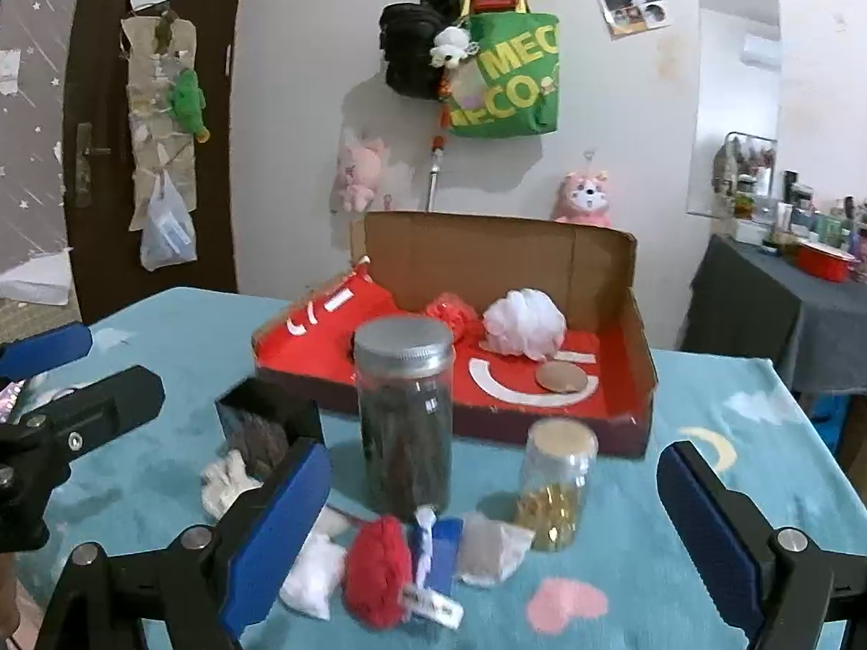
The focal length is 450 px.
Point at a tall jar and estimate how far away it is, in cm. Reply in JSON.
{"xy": [407, 419], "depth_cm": 24.0}
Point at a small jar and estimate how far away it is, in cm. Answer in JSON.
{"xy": [557, 484], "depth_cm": 23.8}
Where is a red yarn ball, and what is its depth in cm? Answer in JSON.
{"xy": [380, 570], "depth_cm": 19.6}
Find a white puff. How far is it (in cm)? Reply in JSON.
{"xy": [524, 314], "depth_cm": 47.9}
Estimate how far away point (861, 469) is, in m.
0.962
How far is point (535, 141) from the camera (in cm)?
132.2
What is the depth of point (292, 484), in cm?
8.9
